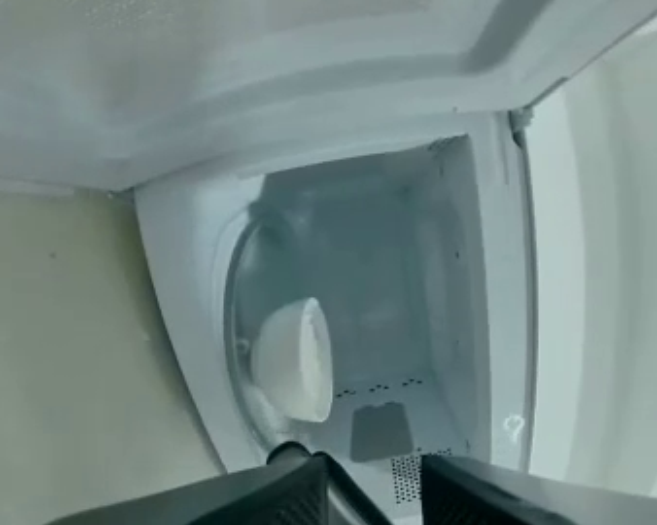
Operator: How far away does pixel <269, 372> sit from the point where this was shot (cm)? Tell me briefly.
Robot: The camera's distance to pixel <269, 372> comes out to 19.1 centimetres.
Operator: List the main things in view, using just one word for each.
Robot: Microwave, bowl, turntable, gripper
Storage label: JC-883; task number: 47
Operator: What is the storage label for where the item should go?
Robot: The storage label is JC-883.
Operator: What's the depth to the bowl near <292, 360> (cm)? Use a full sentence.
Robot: Along the camera's viewing axis, the bowl near <292, 360> is 18.5 centimetres out.
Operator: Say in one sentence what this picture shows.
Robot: A dark gripper is reaching toward an open white microwave that has a white bowl inside, and the view is turned sideways.
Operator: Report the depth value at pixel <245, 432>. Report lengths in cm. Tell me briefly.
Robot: The depth at pixel <245, 432> is 18.5 centimetres.
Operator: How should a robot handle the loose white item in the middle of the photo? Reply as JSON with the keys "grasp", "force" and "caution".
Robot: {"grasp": "pinch the rim or side wall", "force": "gentle but firm", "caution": "keep it level in case it holds something, and avoid bumping the walls around it"}
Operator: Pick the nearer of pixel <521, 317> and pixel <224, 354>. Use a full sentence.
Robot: Pixel <521, 317> and pixel <224, 354> differ in depth, and the closer of them is pixel <521, 317>.
